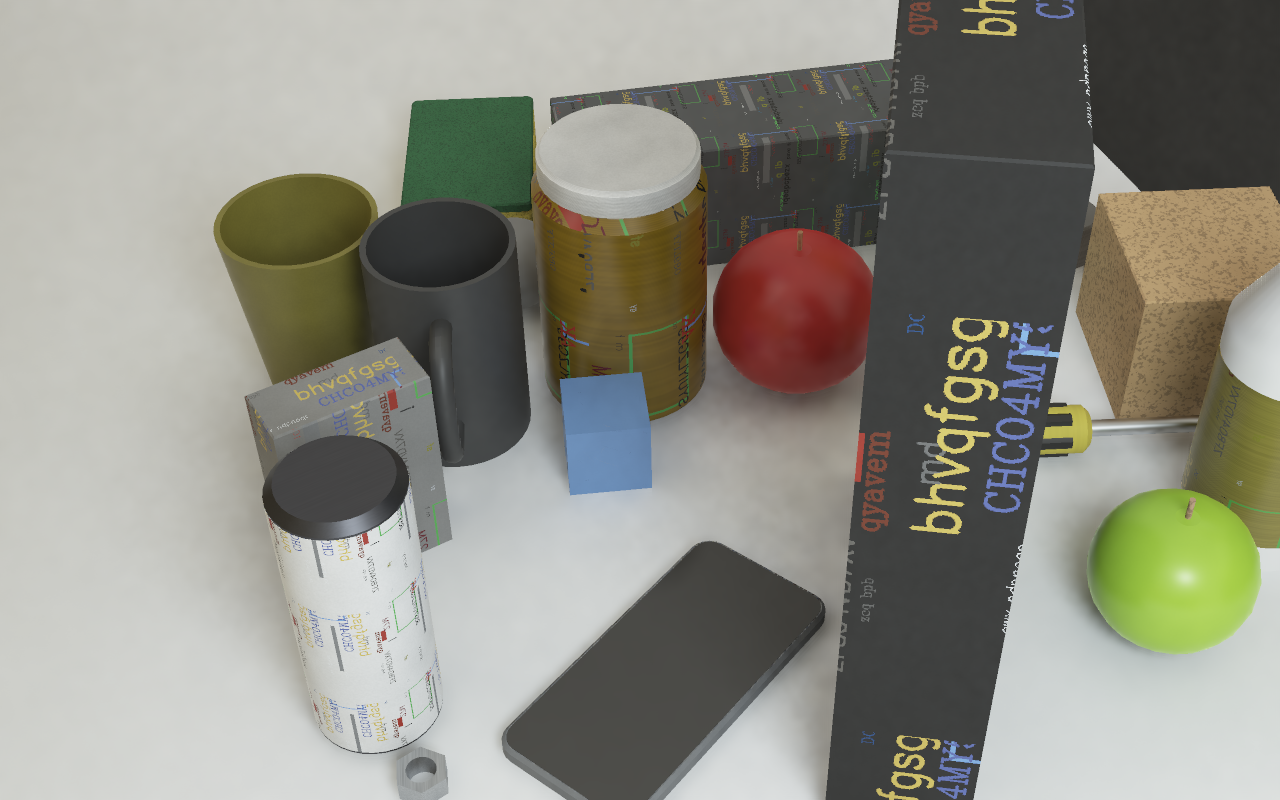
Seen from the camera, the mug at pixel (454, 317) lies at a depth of 29.2 inches.
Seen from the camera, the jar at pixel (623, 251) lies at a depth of 29.3 inches.
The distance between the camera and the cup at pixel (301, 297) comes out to 30.5 inches.
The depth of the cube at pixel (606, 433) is 30.0 inches.
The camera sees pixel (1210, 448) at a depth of 28.4 inches.
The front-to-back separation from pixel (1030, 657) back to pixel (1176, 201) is 4.4 inches.
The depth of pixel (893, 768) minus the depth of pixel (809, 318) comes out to -6.2 inches.
